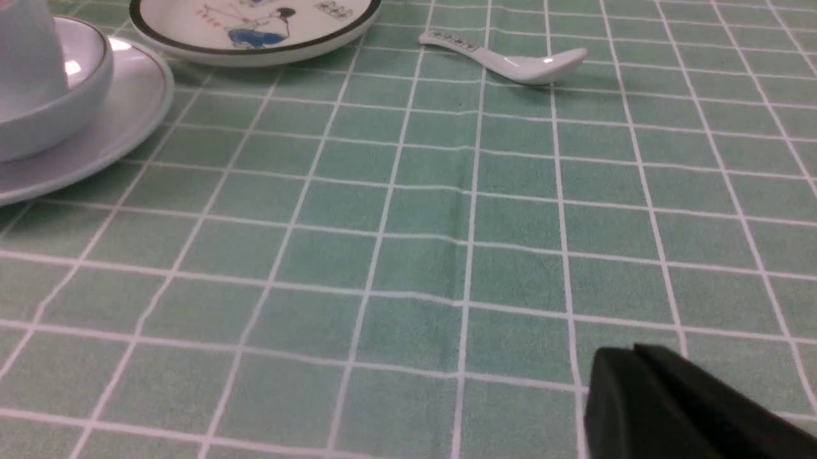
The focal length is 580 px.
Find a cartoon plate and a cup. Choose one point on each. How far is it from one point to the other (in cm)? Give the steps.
Cartoon plate: at (217, 32), depth ≈ 44.3 cm
Cup: at (32, 65), depth ≈ 30.2 cm
Offset in the image plane ≈ 8.2 cm
Depth offset = 44.3 - 30.2 = 14.1 cm
Total distance = sqrt(offset in the image plane^2 + depth offset^2) = sqrt(8.2^2 + 14.1^2) = 16.3 cm
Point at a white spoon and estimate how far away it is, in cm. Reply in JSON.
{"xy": [532, 71], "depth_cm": 39.5}
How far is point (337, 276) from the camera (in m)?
0.285
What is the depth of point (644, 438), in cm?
8.4
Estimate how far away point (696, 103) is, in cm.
39.7
